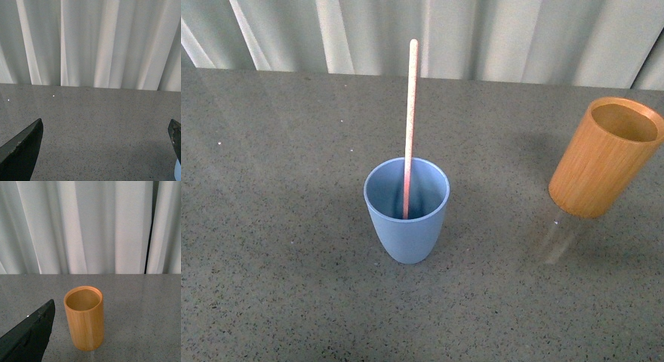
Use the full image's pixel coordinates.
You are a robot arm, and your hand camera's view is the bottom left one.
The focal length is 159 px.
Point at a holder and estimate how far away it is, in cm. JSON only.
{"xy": [84, 318], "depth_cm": 30.4}
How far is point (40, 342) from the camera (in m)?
0.08
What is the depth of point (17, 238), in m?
0.64
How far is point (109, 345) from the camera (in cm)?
37.2
